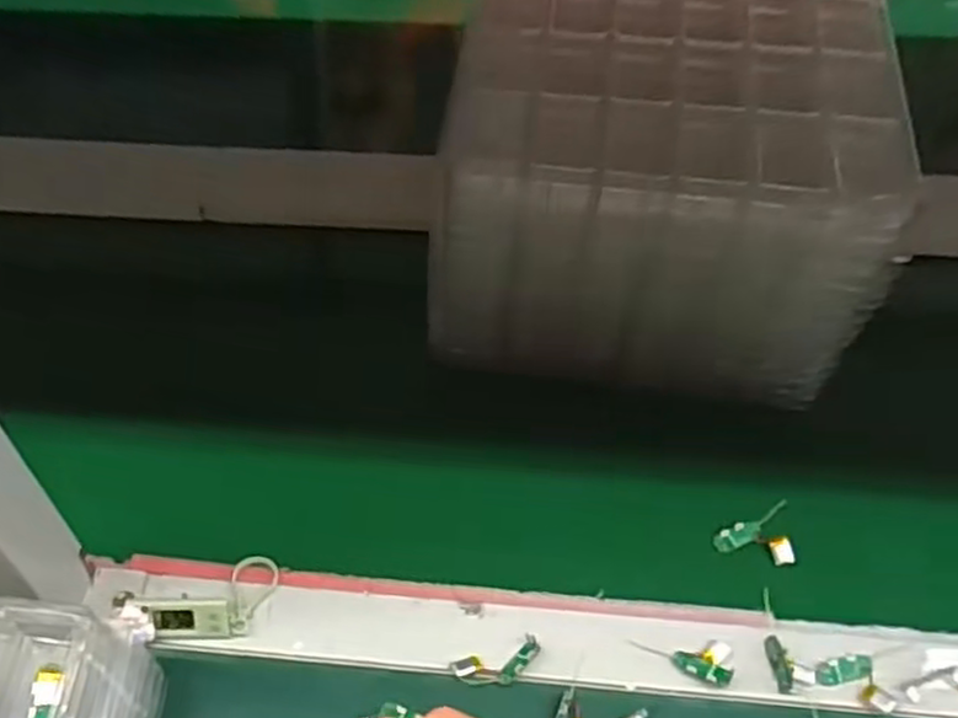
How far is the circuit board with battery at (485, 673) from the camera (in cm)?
42.9
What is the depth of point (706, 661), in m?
0.42
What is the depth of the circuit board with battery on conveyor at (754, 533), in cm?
48.0
